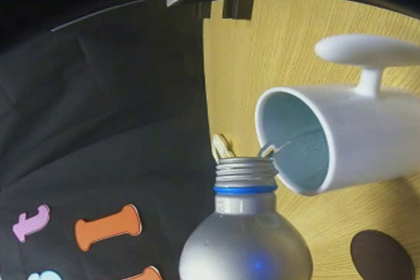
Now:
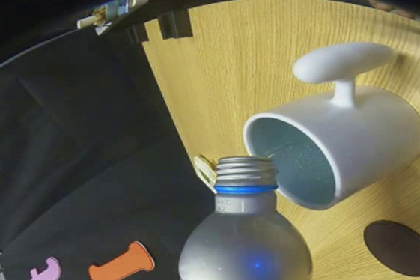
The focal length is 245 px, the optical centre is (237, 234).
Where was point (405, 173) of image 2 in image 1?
[413, 183]
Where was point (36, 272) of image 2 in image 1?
[24, 218]
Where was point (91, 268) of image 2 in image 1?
[79, 223]
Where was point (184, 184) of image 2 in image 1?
[196, 159]
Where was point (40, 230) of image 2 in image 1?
[43, 177]
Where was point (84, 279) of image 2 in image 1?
[68, 233]
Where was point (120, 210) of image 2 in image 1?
[126, 170]
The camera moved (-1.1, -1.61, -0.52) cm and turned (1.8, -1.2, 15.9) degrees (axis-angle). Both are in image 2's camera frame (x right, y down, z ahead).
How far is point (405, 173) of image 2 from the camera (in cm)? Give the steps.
Match in image 1: (413, 183)
Lens distortion: too large to triangulate
Estimated depth ≈ 13.3 cm
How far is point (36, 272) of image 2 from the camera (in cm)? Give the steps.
Match in image 1: (24, 218)
Lens distortion: too large to triangulate
Estimated depth ≈ 61.4 cm
